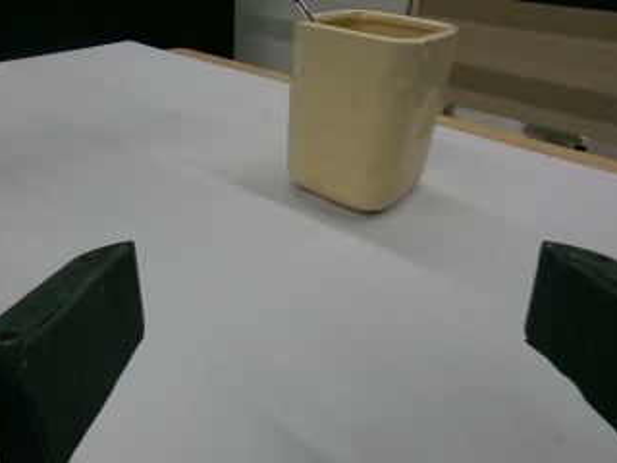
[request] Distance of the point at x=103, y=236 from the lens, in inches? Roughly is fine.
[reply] 9
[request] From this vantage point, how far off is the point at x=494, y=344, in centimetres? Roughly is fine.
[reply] 20
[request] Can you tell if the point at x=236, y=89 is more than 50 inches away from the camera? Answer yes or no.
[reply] No.
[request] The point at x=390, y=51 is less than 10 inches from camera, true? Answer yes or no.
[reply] Yes.
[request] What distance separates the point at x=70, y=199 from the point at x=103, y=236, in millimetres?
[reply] 52
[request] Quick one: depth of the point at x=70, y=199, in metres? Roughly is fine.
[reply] 0.27
